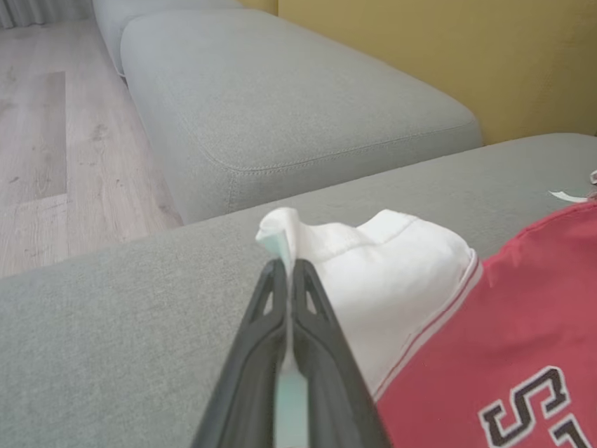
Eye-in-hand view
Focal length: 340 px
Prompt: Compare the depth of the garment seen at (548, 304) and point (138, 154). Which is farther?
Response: Point (138, 154)

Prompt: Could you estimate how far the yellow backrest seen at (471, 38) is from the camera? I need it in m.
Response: Around 0.699 meters

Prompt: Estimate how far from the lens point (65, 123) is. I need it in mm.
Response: Around 1288 millimeters

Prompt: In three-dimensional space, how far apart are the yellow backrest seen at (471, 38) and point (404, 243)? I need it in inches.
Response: Around 28.3 inches

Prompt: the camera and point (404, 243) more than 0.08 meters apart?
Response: Yes

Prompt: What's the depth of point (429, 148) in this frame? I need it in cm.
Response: Around 60.1 centimeters

